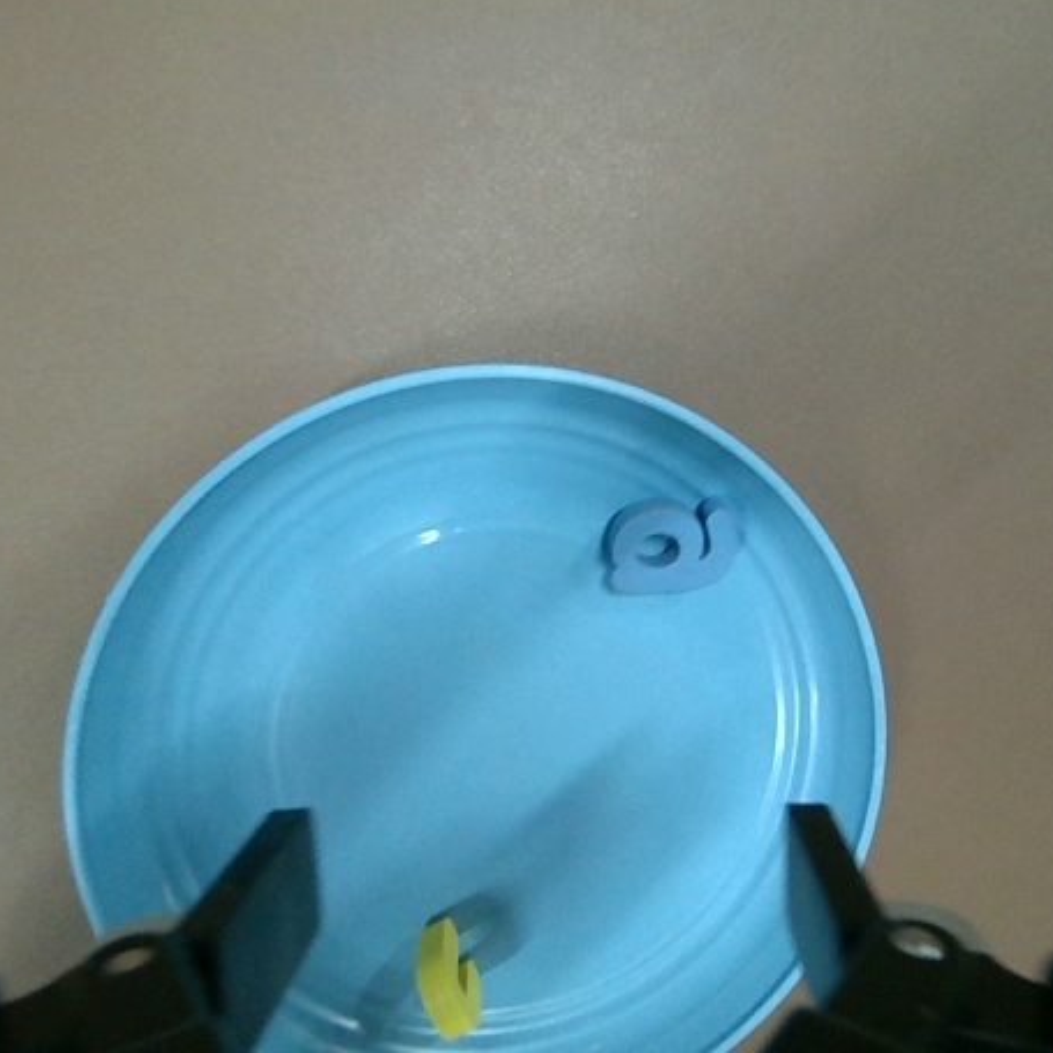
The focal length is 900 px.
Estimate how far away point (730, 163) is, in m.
0.236
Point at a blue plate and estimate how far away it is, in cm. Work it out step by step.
Position in the image: (371, 630)
Edges: (72, 709), (882, 709)
Apparent size = 882 - 72 = 810 px
Real size ≈ 19.4 cm
Depth = focal length · real size / apparent size = 900 · 19.4 / 810 = 21.6 cm
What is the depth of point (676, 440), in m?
0.222
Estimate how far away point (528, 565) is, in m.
0.235
